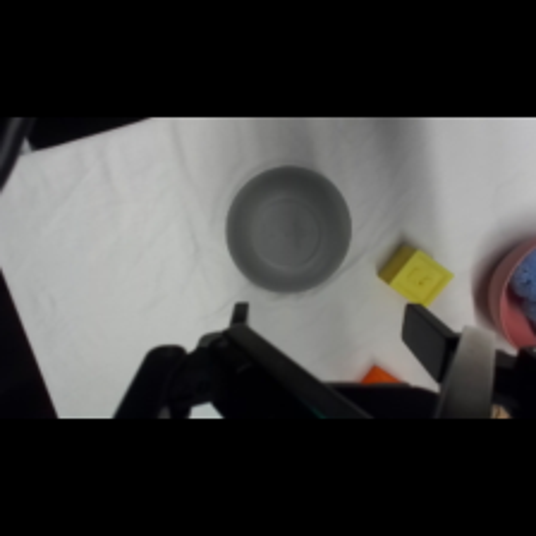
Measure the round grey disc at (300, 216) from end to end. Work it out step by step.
Real span ≈ 16.2 cm
Edge pixels: (245, 272), (333, 184)
Span in the image = √((333 - 245)² + (272 - 184)²) = 124 px
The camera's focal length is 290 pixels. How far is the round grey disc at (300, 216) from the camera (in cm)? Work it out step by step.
Distance = focal length × real span / span in the image = 290 × 16.2 / 124 = 37.9 cm
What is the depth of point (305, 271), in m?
0.36
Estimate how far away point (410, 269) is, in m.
0.35
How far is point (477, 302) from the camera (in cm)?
40.0
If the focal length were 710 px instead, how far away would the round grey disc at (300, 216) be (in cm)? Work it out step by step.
Distance = focal length × real span / span in the image = 710 × 16.2 / 124 = 92.8 cm
